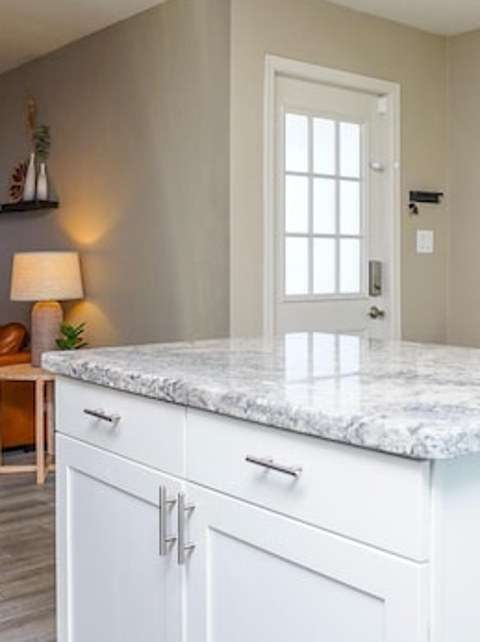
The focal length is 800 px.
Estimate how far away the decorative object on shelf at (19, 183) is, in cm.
525.0
